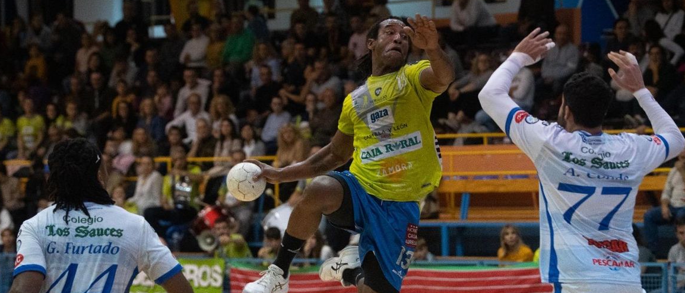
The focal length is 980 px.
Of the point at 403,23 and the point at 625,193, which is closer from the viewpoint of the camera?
the point at 625,193

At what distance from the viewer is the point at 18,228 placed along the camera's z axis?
50.9 feet

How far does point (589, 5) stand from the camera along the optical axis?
56.8 ft

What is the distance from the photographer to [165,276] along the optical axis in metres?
4.82

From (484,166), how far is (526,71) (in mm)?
1451

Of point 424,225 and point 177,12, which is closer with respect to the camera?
point 424,225

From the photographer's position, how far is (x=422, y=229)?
13519mm

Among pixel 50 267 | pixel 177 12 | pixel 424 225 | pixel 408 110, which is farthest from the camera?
pixel 177 12

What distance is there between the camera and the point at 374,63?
6.86 meters

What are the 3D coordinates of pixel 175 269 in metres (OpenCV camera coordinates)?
(-0.82, 0.61, 4.84)

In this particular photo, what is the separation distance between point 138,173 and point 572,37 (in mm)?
7597

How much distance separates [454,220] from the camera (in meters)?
13.3

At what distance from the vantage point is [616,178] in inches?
186

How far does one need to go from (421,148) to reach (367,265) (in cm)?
89

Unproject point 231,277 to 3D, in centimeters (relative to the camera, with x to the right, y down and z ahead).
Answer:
(-127, 150, 1123)

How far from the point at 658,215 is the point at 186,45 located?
9.89 m

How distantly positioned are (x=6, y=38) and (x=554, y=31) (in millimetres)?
12390

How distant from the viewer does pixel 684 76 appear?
521 inches

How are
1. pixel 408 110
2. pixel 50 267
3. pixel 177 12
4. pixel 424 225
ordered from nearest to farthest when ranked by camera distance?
1. pixel 50 267
2. pixel 408 110
3. pixel 424 225
4. pixel 177 12

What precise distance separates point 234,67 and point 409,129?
11.0m

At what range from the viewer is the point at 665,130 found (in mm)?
4966

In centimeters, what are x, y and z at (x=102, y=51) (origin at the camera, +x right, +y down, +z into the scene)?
(-478, -190, 1956)

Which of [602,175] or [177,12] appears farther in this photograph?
[177,12]
